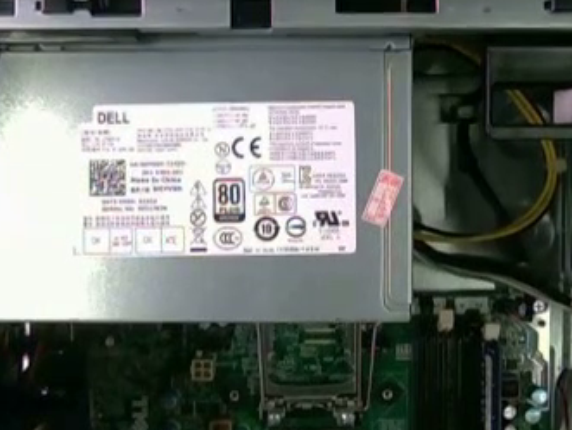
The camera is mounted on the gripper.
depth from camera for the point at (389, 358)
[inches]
I'd say 13.1 in.
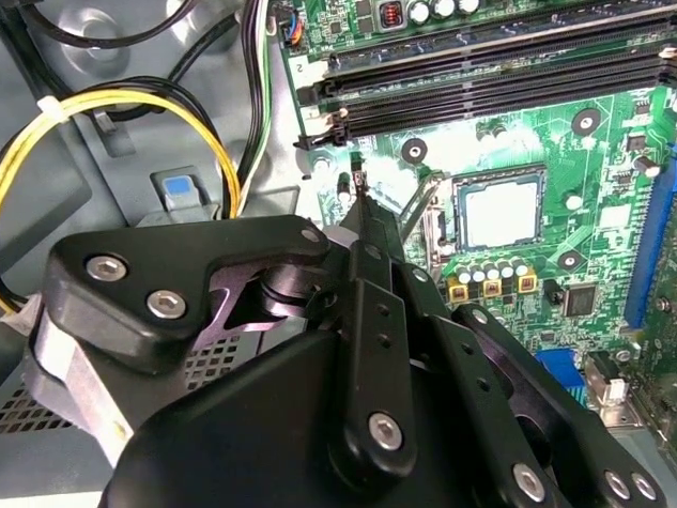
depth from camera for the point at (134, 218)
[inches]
I'd say 9.1 in.
